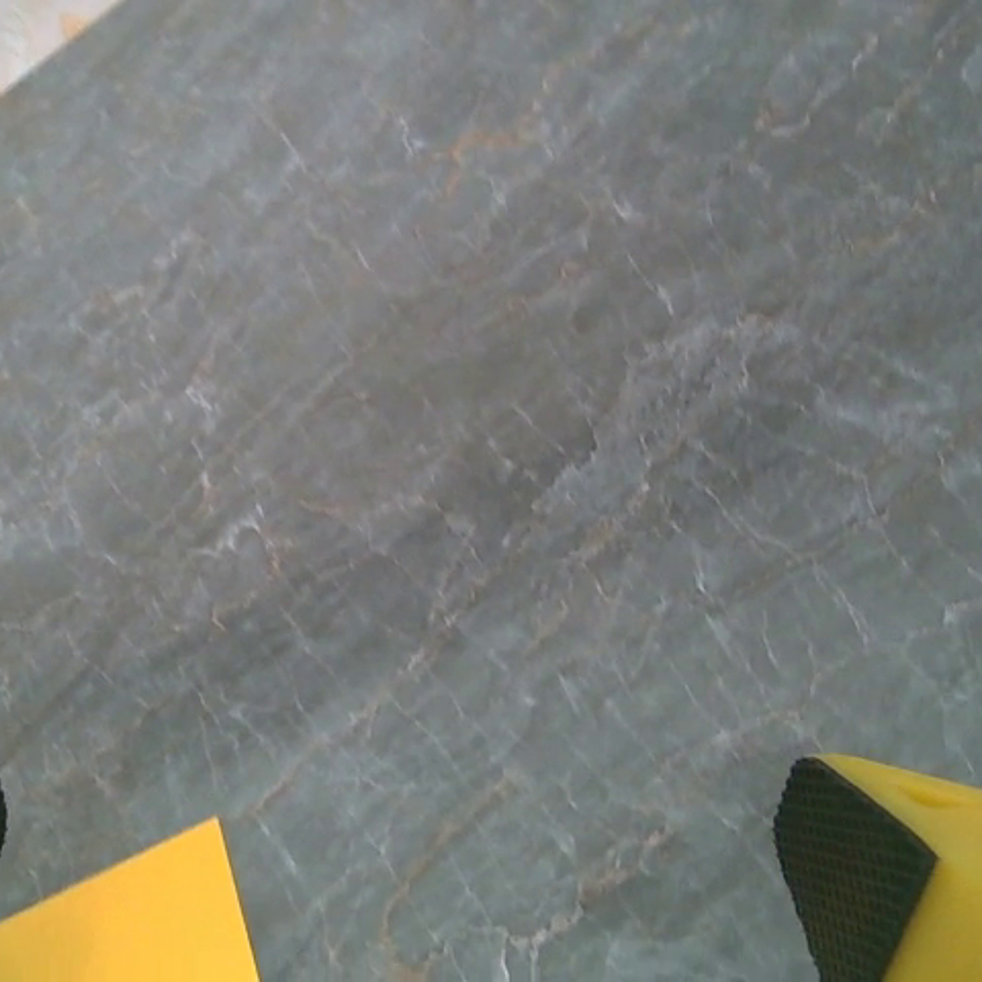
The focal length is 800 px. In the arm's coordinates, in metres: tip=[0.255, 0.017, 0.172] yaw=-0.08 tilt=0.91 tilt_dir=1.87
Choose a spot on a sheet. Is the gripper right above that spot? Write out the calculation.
Sheet: pixel (123, 921)
Going straight down, the gripper lands at: (632, 787)
Gap right in the image ≈ -0.180 m
Gap up in the image ≈ -0.045 m
Image right, in the arm's axes = (cos(yaw), sin(yaw)) = (cos(-0.08), sin(-0.08)) = (0.997, -0.080)
Image up, in the arm's axes = (-sin(yaw), cos(yaw)) = (0.080, 0.997)
Move = gap right × image right + gap up × image up = -0.180 × (0.997, -0.080) + (-0.045) × (0.080, 0.997) = (-0.183, -0.030) m
New position = tip + move = (0.255, 0.017) + (-0.183, -0.030) = (0.072, -0.013) m
Distance to move = √((-0.183)² + (-0.030)²) = 0.185 m
Lined up (within 0.02 m)? 0.185 ≥ 0.02, so no
